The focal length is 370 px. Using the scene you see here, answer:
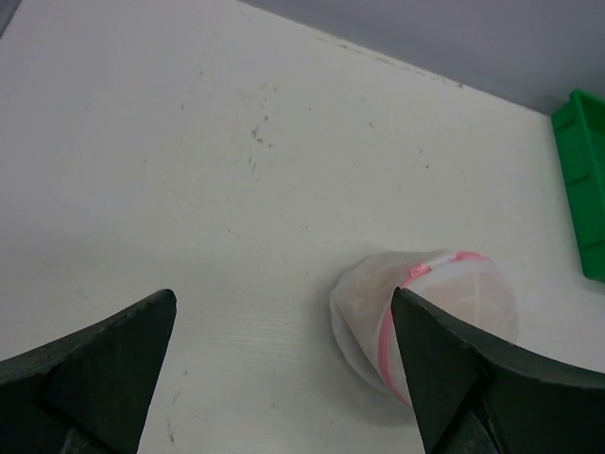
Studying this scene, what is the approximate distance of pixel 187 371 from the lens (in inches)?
13.85

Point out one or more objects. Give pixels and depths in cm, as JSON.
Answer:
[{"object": "bag", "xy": [463, 293], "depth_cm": 33.3}]

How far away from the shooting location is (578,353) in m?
0.535

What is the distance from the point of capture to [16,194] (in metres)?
0.356

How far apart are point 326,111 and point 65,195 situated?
347 millimetres

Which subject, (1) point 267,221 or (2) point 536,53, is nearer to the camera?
(1) point 267,221

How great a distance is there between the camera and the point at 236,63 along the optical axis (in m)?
0.509

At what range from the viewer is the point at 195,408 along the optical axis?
0.343 meters

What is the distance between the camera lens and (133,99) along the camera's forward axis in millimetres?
435

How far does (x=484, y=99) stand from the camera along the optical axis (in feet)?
2.241

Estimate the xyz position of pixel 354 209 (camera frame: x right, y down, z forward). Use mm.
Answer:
(61, -27, 489)

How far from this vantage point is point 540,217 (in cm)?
61.6

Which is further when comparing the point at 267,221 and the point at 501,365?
the point at 267,221

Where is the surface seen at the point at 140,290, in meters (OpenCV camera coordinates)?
(-0.167, 0.060, 0.363)

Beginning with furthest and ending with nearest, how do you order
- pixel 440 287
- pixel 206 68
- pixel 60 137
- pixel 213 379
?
pixel 206 68 → pixel 60 137 → pixel 213 379 → pixel 440 287

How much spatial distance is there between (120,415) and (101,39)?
0.496 m

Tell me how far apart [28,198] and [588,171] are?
805 millimetres

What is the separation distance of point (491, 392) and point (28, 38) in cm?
55.6
